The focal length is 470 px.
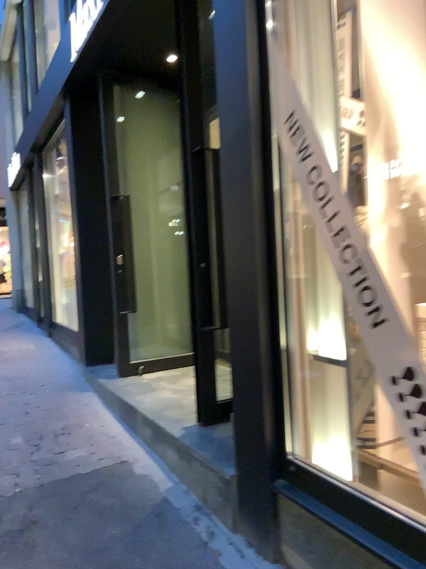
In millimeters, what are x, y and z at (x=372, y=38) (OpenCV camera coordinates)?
(741, -1107, 2182)

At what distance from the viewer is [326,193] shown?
1590 mm

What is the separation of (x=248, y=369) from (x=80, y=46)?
295 cm

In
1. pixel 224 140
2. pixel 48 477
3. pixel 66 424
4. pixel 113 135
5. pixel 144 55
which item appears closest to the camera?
pixel 224 140

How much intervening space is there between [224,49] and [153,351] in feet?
9.73

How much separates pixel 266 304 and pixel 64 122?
3987 millimetres

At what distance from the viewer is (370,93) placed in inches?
96.9

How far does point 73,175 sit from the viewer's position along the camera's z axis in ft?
15.6

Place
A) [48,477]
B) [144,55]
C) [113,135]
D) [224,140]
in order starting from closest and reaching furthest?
[224,140]
[48,477]
[144,55]
[113,135]

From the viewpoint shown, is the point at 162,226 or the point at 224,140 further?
the point at 162,226

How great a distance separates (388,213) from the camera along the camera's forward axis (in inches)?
85.7

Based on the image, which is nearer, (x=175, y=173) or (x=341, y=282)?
(x=341, y=282)

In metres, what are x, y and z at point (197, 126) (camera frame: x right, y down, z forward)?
(-0.08, -0.81, 2.54)

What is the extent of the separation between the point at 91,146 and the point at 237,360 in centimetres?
334

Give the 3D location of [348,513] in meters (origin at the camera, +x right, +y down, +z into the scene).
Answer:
(0.44, 0.75, 1.52)

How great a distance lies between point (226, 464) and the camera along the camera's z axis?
2.07 m

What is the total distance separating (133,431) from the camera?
307 cm

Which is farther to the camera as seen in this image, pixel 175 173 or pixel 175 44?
pixel 175 173

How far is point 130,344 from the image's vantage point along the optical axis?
14.1ft

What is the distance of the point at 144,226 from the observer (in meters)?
4.32

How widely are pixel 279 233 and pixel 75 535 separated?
156 centimetres

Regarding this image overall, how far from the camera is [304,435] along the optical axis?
190cm

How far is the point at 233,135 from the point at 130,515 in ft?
5.73
